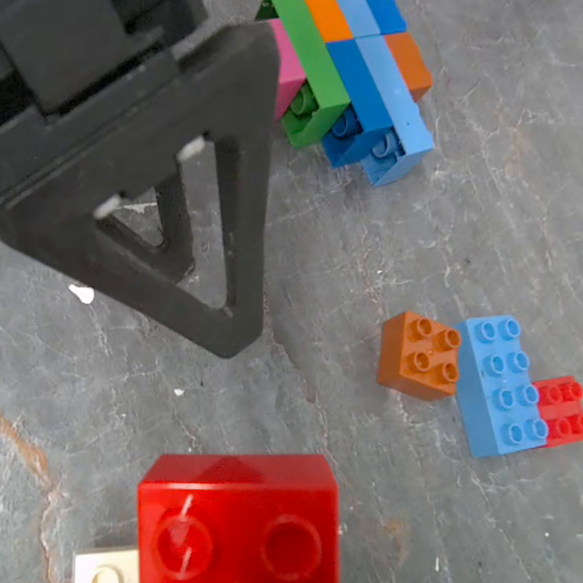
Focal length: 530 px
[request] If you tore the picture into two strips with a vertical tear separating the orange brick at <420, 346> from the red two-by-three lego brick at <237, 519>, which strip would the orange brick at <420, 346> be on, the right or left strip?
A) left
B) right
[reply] B)
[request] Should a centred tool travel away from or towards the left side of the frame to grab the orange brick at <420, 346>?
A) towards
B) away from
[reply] B)
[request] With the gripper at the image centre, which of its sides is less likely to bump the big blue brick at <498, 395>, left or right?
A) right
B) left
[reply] B)
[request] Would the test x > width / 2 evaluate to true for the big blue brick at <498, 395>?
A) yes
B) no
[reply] A)
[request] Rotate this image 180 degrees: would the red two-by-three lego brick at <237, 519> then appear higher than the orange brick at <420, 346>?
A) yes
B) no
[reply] A)
